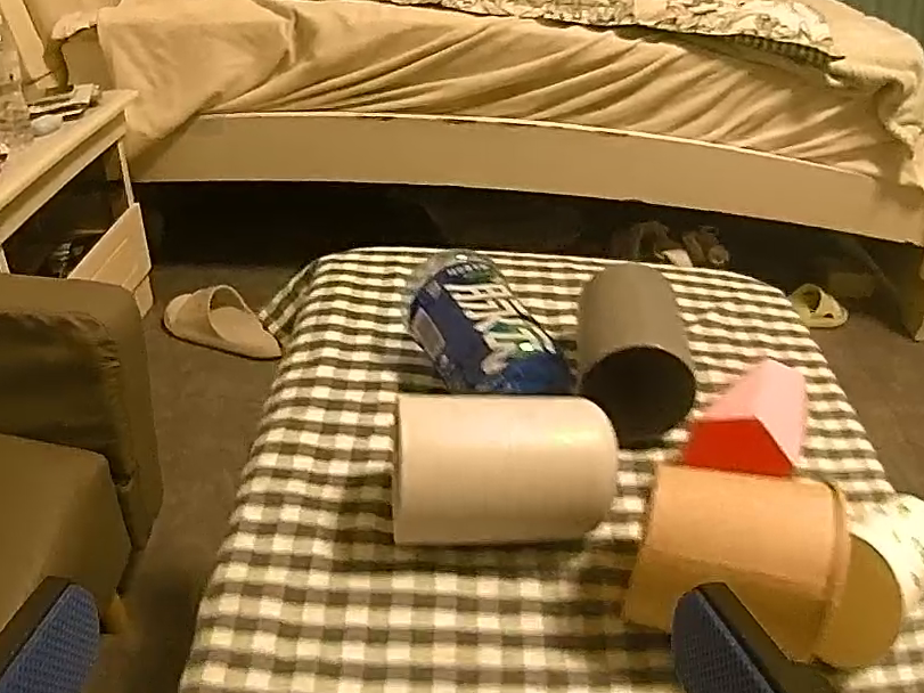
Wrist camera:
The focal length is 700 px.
Would shifting the white cylinder at column 488, row 469 a little to the right in the picture bring it closer to the brown cardboard tube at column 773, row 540 there?
Yes
Should a centred tool travel away from or towards the left side of the frame to grab the brown cardboard tube?
Away from
